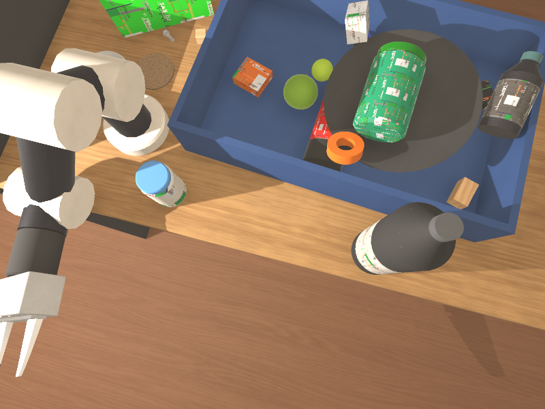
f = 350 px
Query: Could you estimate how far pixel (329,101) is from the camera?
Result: 65.3 centimetres
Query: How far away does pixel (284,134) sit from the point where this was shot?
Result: 72.8 centimetres
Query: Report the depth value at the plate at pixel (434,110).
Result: 62.7 centimetres
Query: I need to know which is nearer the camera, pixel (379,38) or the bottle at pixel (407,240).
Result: the bottle at pixel (407,240)
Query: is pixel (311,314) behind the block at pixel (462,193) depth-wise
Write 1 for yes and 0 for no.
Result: 1
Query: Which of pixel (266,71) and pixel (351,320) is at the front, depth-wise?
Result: pixel (266,71)
